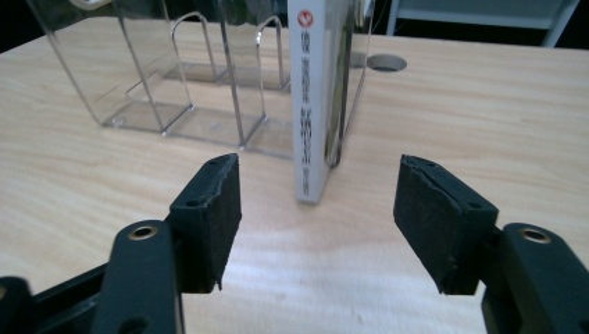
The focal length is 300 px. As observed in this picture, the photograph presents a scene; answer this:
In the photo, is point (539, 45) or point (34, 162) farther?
point (539, 45)

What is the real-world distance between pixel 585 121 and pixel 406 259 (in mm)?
227

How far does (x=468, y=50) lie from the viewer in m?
0.376

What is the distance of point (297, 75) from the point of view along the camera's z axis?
0.150 meters

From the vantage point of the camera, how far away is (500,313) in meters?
0.064

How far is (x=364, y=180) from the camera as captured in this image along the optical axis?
0.741ft

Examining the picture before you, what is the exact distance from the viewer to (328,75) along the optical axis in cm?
15.5

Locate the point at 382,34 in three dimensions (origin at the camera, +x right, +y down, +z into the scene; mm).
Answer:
(499, -745, 1692)

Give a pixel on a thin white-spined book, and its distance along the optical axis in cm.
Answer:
(314, 105), 15.7 cm

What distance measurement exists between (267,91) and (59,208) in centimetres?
21.1

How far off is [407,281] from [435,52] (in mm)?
316

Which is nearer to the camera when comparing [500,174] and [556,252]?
[556,252]

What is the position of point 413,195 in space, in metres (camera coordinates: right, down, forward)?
(0.036, 0.009, 0.092)

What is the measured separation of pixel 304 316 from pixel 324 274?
0.026 metres

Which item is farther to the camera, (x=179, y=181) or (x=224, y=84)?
(x=224, y=84)

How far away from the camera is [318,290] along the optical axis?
6.60 inches

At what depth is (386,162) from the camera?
0.239 meters

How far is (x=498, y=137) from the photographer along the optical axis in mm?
254
